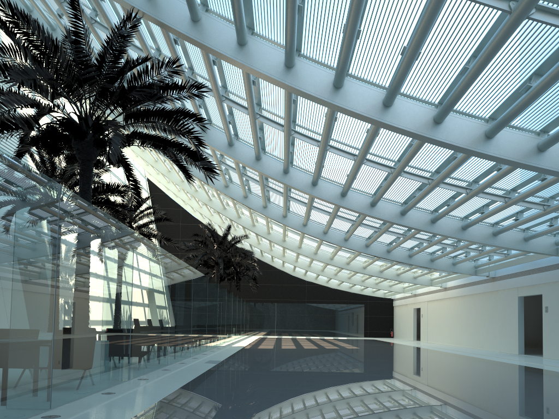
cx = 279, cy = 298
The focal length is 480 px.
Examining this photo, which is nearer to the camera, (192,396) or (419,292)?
(192,396)

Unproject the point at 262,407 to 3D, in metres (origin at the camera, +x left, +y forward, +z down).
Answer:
(0.22, 6.19, 1.42)

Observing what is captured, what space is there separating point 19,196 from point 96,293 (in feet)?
7.30

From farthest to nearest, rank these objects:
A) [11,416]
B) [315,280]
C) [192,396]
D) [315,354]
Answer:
1. [315,280]
2. [315,354]
3. [192,396]
4. [11,416]

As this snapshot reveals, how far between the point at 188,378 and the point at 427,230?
9.07 meters

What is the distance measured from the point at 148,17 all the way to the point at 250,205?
39.8 feet

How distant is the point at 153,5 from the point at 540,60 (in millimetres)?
6613

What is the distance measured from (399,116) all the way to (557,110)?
8.25 ft

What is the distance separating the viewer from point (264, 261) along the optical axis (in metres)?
39.1

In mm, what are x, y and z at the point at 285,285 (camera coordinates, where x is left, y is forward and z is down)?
(-475, 39452, -1074)

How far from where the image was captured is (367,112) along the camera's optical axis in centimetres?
856

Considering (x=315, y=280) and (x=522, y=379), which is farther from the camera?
(x=315, y=280)

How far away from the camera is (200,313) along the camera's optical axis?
15450 mm

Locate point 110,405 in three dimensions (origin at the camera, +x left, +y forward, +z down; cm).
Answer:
(213, 601, 135)

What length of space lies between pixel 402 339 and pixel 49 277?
110 ft

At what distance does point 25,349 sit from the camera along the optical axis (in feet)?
16.2

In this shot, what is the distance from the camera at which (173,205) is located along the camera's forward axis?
39.8 meters

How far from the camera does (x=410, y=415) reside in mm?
5773

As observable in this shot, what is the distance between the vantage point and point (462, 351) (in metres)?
20.4

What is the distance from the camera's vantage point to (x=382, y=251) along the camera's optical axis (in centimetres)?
2064

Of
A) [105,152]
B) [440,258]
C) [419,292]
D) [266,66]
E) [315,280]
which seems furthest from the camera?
[315,280]

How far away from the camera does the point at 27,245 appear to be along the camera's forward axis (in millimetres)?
4935
